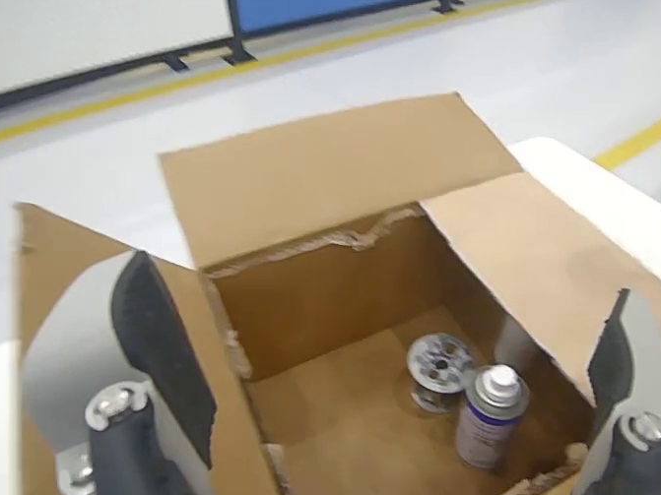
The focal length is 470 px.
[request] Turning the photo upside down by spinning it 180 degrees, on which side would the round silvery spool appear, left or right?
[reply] left
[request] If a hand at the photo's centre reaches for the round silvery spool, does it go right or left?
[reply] right
